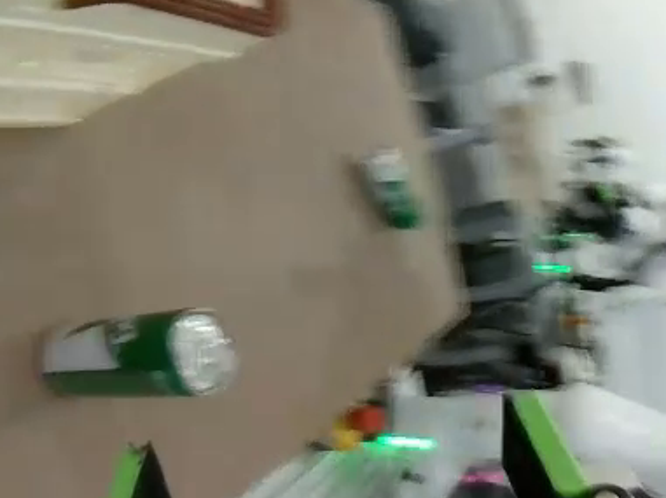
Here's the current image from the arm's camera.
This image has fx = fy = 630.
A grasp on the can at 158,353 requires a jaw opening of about 5 cm.
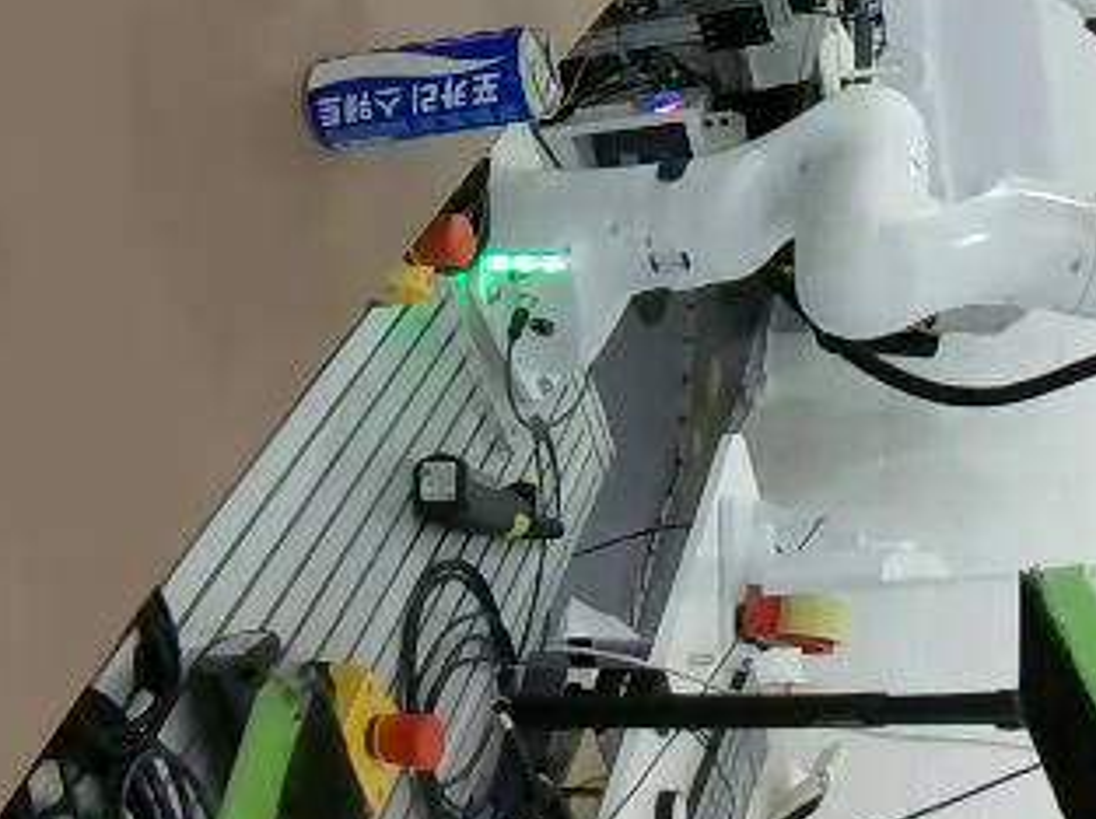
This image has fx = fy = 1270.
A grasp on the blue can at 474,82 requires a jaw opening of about 5 cm.
